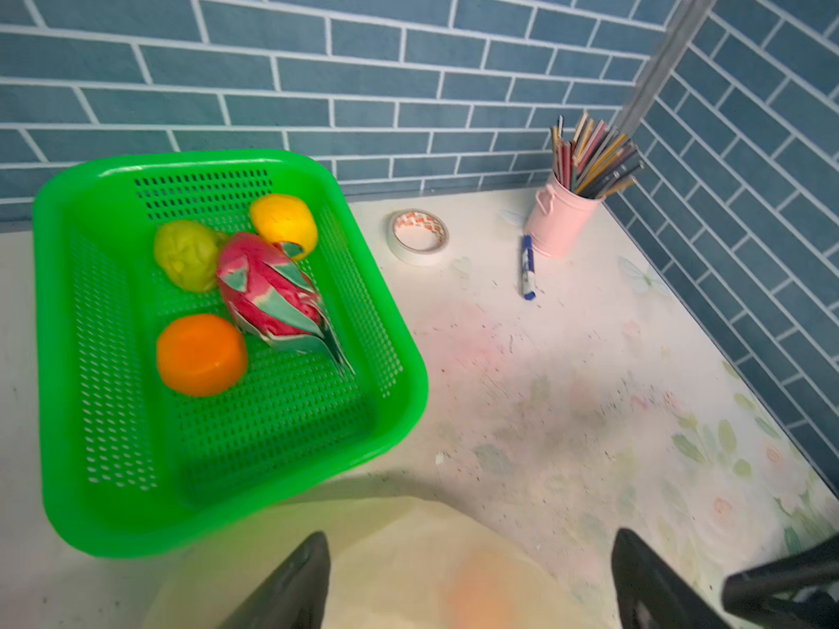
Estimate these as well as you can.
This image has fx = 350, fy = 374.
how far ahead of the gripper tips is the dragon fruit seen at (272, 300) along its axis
27.7 centimetres
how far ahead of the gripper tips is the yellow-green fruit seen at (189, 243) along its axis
32.2 centimetres
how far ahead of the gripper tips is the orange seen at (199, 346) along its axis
23.8 centimetres
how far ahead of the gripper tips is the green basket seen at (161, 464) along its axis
18.2 centimetres
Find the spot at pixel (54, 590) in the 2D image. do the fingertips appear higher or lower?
higher
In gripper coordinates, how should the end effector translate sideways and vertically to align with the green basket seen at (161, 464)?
left: 27.5 centimetres, down: 14.6 centimetres
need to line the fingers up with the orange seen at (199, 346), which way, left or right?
left
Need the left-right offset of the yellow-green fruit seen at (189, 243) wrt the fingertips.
left: 29.1 centimetres
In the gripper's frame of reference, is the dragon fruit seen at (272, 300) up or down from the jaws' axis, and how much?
down: 3.5 centimetres
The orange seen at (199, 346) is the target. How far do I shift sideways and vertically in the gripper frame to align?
left: 24.9 centimetres, down: 6.3 centimetres
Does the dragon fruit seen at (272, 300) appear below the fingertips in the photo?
no
